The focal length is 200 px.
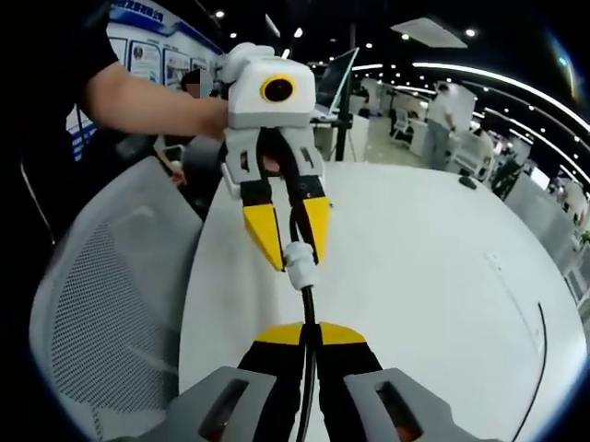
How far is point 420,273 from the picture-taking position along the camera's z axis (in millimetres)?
271

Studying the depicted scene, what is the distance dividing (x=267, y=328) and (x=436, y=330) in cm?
22.2

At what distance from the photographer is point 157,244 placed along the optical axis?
224mm

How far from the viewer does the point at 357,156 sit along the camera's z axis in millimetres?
1950

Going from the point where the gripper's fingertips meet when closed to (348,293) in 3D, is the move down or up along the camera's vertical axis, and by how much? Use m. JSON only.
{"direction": "down", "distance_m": 0.024}

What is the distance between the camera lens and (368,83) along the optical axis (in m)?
4.365

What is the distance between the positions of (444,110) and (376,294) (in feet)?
11.990

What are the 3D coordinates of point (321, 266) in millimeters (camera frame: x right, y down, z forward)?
(27, 55, 279)

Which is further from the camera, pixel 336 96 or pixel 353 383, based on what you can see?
pixel 336 96

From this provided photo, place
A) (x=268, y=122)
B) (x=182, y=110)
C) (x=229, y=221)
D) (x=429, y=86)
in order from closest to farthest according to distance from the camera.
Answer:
(x=268, y=122) → (x=182, y=110) → (x=229, y=221) → (x=429, y=86)

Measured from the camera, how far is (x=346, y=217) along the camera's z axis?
1.231 feet

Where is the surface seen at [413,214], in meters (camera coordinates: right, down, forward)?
(0.257, -0.033, 0.401)

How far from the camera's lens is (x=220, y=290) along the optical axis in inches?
9.31

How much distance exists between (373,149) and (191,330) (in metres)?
3.927

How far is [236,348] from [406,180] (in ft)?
2.001

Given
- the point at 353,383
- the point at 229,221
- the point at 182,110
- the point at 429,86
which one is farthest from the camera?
the point at 429,86

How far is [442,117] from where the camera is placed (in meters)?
2.287

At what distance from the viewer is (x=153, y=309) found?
0.176 meters

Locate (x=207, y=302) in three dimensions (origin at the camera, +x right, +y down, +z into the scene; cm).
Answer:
(-12.3, 9.6, 22.0)

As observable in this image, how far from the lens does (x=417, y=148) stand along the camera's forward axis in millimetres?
3397

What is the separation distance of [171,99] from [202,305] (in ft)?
0.958

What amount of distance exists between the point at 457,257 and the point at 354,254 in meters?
0.227

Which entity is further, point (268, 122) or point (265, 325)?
point (265, 325)

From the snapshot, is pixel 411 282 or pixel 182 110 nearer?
pixel 182 110

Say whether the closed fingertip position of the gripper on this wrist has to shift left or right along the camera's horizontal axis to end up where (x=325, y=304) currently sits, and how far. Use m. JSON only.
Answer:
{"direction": "right", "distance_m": 0.025}

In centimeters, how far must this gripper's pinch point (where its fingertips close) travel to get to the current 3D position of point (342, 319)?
11.1

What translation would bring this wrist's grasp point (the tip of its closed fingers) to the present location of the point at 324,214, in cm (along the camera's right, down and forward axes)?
(1.3, -7.3, 2.4)
